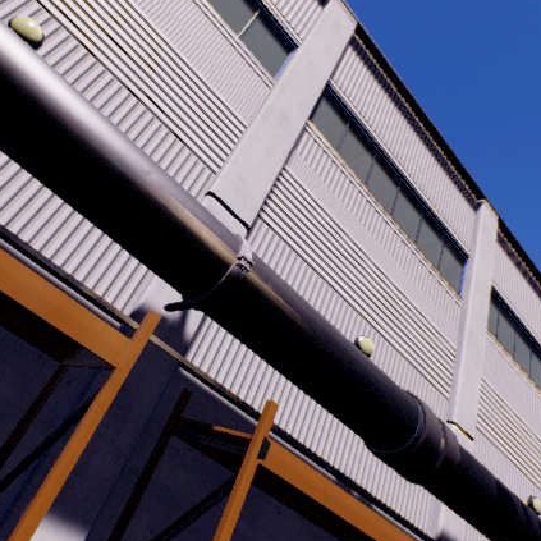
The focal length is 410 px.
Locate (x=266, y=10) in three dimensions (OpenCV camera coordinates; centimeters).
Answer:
(-10, -583, 879)

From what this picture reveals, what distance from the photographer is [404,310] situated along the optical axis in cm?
1024

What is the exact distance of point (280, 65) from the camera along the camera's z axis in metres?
8.91

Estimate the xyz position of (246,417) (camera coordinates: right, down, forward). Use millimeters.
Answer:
(-425, 2298, 6675)

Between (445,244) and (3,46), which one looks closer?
(3,46)

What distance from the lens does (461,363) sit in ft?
36.7

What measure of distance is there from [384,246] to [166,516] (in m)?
7.23

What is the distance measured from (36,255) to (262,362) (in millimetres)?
3999

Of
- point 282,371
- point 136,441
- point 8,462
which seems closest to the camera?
point 8,462

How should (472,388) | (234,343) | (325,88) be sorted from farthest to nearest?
(472,388) → (325,88) → (234,343)

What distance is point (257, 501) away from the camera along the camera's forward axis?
6.59 meters

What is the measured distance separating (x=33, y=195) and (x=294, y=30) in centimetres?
731

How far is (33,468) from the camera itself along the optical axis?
14.5ft

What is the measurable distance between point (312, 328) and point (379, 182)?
630cm

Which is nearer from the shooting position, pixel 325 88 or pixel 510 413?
pixel 325 88

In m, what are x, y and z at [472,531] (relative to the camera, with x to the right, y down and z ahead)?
(4.50, 5.88, 10.47)

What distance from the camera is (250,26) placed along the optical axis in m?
8.44

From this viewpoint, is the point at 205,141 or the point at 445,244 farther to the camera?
the point at 445,244

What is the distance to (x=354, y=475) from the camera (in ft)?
26.7

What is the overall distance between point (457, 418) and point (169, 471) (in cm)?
749

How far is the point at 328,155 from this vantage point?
30.5 ft

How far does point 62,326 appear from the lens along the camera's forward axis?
3.21 metres

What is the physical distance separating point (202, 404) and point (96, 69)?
5316 millimetres
